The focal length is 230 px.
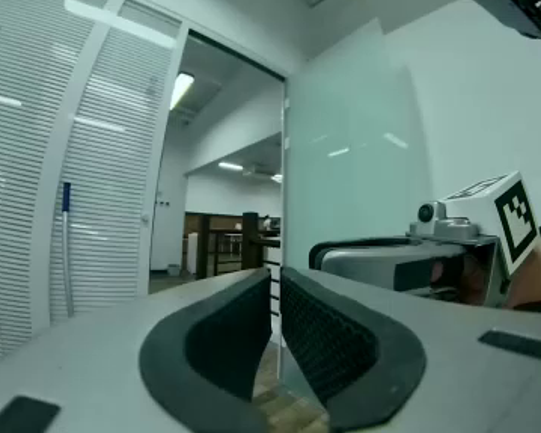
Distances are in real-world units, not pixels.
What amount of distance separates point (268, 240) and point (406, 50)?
2179 millimetres

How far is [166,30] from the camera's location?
3.350 feet

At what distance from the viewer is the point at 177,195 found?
5.04 m

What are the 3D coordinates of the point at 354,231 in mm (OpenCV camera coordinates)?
(473, 97, 1267)

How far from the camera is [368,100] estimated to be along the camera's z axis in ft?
3.71

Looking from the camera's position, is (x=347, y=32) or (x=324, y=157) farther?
(x=347, y=32)

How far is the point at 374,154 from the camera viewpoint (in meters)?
1.14

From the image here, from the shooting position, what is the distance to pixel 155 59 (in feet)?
3.31

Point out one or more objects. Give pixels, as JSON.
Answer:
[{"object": "mop handle", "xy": [65, 254]}]

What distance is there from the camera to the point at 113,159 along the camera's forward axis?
944 mm

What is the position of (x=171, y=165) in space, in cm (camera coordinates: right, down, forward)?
(-231.3, -110.7, 490.4)

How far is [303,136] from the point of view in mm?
1546

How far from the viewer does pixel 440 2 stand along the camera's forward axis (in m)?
0.97

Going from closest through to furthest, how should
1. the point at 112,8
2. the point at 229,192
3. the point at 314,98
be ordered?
the point at 112,8 < the point at 314,98 < the point at 229,192

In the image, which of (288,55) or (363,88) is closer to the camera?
(363,88)

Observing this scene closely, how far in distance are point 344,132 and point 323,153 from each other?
20.0cm

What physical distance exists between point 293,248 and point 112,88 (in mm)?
1491

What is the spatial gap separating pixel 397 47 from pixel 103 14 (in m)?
1.96
